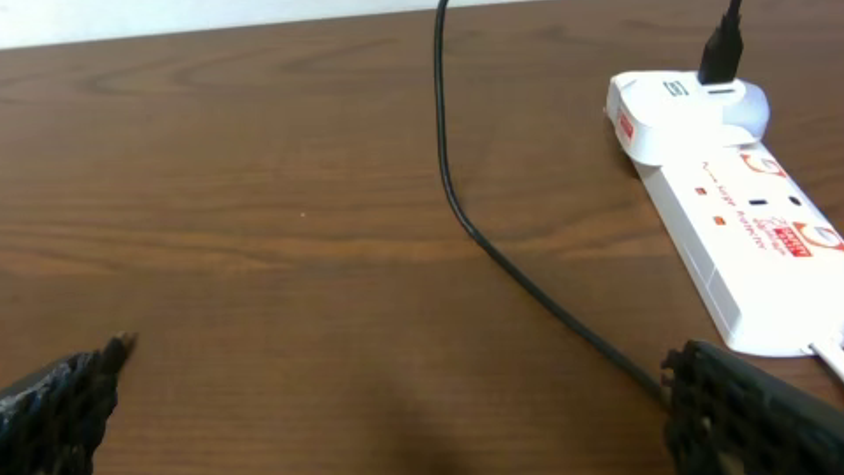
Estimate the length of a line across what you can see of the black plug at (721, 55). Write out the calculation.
True size ≈ 3.3 cm
Edges: (714, 83), (731, 16)
Size in pixels = sqrt((731 - 714)^2 + (83 - 16)^2) = 69 px
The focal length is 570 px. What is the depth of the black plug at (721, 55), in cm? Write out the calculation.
Depth = focal length * true size / size in pixels = 570 * 3.3 / 69 = 27.3 cm
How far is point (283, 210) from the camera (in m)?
0.352
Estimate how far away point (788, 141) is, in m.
0.342
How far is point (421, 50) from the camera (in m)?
0.500
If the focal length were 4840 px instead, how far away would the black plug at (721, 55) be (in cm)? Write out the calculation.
Depth = focal length * true size / size in pixels = 4840 * 3.3 / 69 = 231.5 cm
